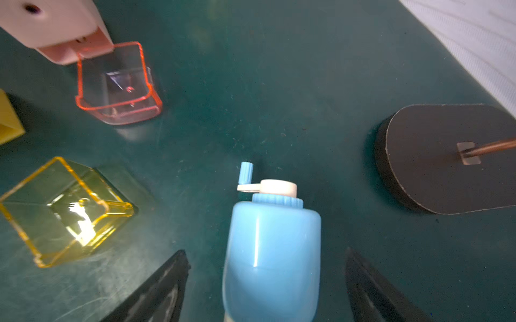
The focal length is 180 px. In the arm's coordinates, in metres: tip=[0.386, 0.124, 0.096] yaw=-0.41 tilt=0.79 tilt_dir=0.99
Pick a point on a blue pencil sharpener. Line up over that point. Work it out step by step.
Blue pencil sharpener: at (273, 251)
Spot straight below the gripper: (264, 260)
Error right in the picture ≈ 0.005 m
Error up in the picture ≈ 0.004 m
Picture right, in the arm's axes = (cos(yaw), sin(yaw)) = (cos(-0.41), sin(-0.41)) = (0.917, -0.399)
Picture up, in the arm's axes = (-sin(yaw), cos(yaw)) = (0.399, 0.917)
Move = error right × picture right + error up × picture up = 0.005 × (0.917, -0.399) + 0.004 × (0.399, 0.917) = (0.006, 0.002) m
New position = tip + move = (0.386, 0.124) + (0.006, 0.002) = (0.392, 0.126) m
Distance to move = √(0.006² + 0.002²) = 0.006 m
Lined up before the move (within 0.02 m)? 0.006 < 0.02, so yes
